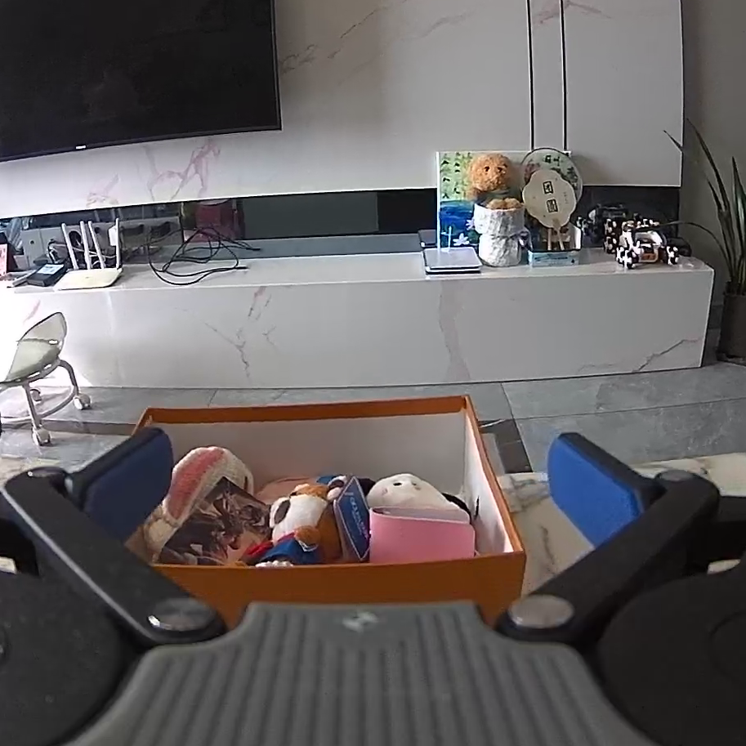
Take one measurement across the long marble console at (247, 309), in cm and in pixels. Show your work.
Physical span ≈ 34.7 cm
Endpoints: (246, 262), (251, 387)
Apparent span = sqrt((251 - 246)^2 + (387 - 262)^2) = 125 px
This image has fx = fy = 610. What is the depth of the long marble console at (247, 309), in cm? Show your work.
Depth = focal length * physical span / apparent span = 610 * 34.7 / 125 = 169.3 cm
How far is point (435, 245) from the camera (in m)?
1.774
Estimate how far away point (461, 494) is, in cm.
56.0
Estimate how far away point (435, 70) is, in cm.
161.9
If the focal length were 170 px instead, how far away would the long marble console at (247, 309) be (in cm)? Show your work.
Depth = focal length * physical span / apparent span = 170 * 34.7 / 125 = 47.2 cm
